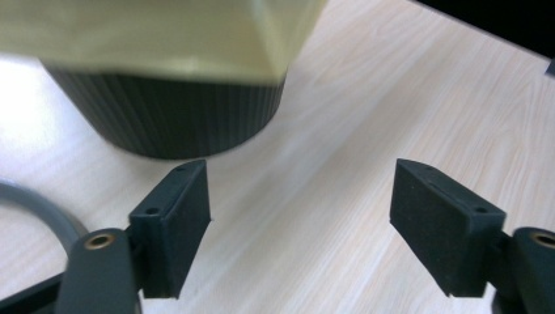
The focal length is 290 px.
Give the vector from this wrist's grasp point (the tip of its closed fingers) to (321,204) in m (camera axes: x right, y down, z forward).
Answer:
(0.027, 0.031, 0.119)

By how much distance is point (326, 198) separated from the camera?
9.33 inches

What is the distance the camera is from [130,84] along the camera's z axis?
0.176 m

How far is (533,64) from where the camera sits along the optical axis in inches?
15.12

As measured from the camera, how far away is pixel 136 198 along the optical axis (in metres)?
0.221

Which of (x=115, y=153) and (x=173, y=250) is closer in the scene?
(x=173, y=250)

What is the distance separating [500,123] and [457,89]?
0.195ft

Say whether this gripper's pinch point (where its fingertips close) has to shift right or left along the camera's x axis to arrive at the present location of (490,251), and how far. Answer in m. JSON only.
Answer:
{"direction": "right", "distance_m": 0.041}

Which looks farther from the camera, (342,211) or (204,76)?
(342,211)

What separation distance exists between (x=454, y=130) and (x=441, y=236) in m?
0.268

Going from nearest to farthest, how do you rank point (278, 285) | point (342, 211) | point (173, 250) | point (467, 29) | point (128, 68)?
point (173, 250) < point (128, 68) < point (278, 285) < point (342, 211) < point (467, 29)

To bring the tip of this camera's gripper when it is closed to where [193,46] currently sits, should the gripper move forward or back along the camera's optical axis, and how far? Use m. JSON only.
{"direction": "forward", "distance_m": 0.044}

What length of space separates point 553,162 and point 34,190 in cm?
47.1

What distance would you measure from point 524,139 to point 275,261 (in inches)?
11.69

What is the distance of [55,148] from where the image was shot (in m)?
0.238

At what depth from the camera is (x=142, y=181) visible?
229mm

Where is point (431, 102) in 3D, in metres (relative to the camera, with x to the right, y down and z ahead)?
(0.173, -0.062, 0.318)

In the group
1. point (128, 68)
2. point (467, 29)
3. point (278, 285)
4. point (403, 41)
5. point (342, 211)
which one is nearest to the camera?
point (128, 68)

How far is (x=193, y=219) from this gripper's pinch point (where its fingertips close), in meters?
0.046

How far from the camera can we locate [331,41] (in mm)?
363

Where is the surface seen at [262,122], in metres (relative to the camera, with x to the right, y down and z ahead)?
(-0.013, -0.032, 0.256)

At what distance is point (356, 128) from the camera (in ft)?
0.930

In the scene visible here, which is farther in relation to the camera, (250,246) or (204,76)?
(250,246)

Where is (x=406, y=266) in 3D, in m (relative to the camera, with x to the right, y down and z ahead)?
(0.097, 0.082, 0.212)

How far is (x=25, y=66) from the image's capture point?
0.288 m

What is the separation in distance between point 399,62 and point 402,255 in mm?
245
